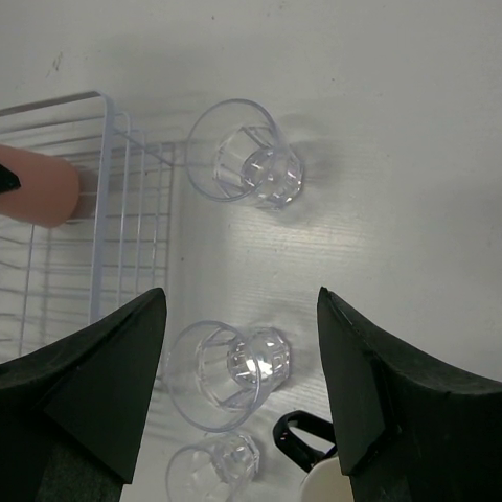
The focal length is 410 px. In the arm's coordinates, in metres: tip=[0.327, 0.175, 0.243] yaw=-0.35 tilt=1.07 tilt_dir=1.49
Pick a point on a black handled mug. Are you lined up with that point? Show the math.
Black handled mug: at (325, 483)
Going straight down, the gripper lands at: (367, 301)
Offset right in the image ≈ -0.008 m
Offset up in the image ≈ -0.114 m
Image right, in the arm's axes = (cos(yaw), sin(yaw)) = (cos(-0.35), sin(-0.35)) = (0.939, -0.343)
Image up, in the arm's axes = (-sin(yaw), cos(yaw)) = (0.343, 0.939)
Move = offset right * image right + offset up * image up = -0.008 * (0.939, -0.343) + (-0.114) * (0.343, 0.939) = (-0.047, -0.104) m
Goal = tip + move = (0.327, 0.175) + (-0.047, -0.104) = (0.280, 0.071) m
Distance to move = sqrt((-0.047)^2 + (-0.104)^2) = 0.114 m
Lined up (within 0.02 m)? 0.114 >= 0.02, so no
